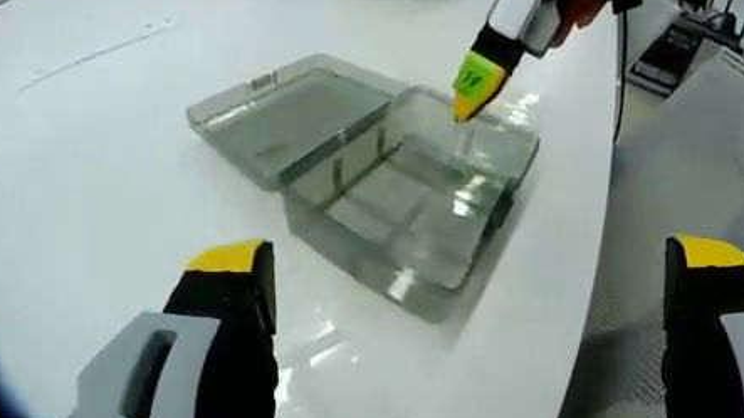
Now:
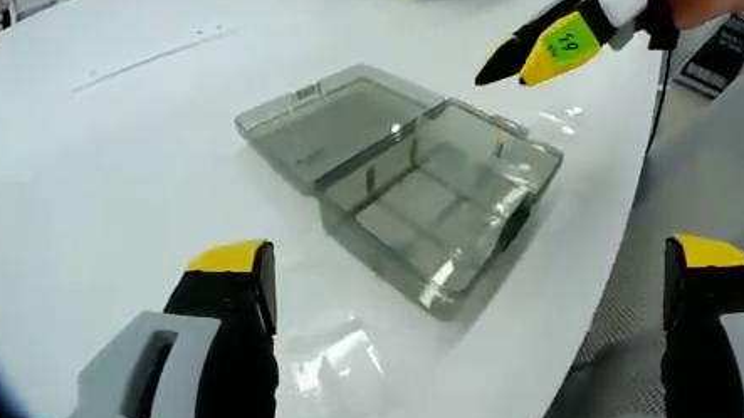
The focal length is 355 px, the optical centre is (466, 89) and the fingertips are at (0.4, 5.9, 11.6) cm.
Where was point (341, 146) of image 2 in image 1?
[303, 138]
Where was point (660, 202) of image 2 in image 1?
[635, 192]
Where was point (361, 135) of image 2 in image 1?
[324, 125]
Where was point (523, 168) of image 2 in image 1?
[498, 156]
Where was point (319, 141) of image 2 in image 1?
[279, 133]
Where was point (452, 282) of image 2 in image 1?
[441, 279]
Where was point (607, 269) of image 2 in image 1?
[594, 260]
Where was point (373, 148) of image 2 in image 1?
[338, 139]
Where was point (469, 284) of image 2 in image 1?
[462, 281]
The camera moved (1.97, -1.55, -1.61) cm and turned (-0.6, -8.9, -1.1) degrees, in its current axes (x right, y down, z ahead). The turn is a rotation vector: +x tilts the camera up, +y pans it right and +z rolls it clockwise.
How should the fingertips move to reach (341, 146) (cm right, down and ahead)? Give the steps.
In image 1: (303, 138)
Lens distortion: too large to triangulate
Depth ~ 27.0 cm
Right of the camera ~ -10.1 cm
Down from the camera ~ 4.7 cm
From the fingertips = (right, down, depth) - fingertips = (-10.1, 4.7, 27.0) - (0.4, 5.9, 11.6) = (-10.5, -1.2, 15.4) cm
Between the fingers? no
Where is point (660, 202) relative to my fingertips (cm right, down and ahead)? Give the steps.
In image 1: (635, 192)
Lens distortion: too large to triangulate
Depth ~ 29.7 cm
Right of the camera ~ 19.0 cm
Down from the camera ~ 11.1 cm
From the fingertips = (right, down, depth) - fingertips = (19.0, 11.1, 29.7) - (0.4, 5.9, 11.6) = (18.6, 5.2, 18.1) cm
Between the fingers? no
